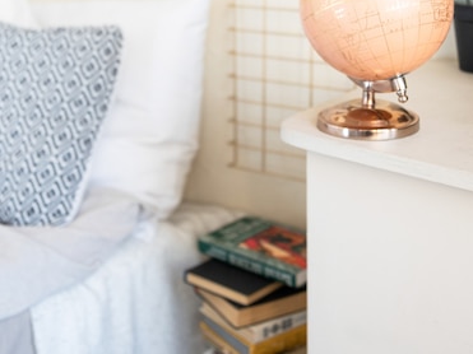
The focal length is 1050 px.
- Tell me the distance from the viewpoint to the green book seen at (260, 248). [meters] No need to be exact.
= 1.65
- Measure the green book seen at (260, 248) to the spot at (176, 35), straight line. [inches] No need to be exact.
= 15
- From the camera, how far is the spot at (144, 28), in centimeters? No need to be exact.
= 179
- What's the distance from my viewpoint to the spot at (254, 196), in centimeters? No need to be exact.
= 186
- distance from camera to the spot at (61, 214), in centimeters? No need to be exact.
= 159
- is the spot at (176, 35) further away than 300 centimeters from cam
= no
